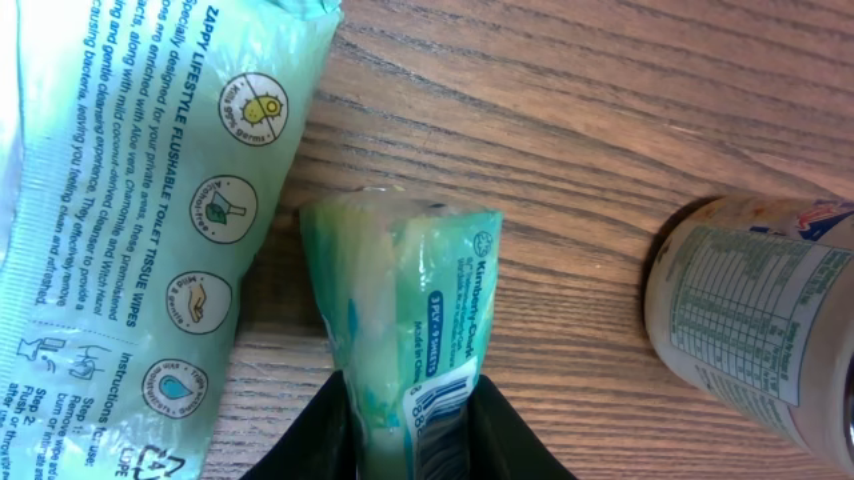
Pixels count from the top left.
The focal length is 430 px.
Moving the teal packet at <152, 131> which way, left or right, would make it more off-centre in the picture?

Left.

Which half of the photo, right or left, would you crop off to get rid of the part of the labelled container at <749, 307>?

Right.

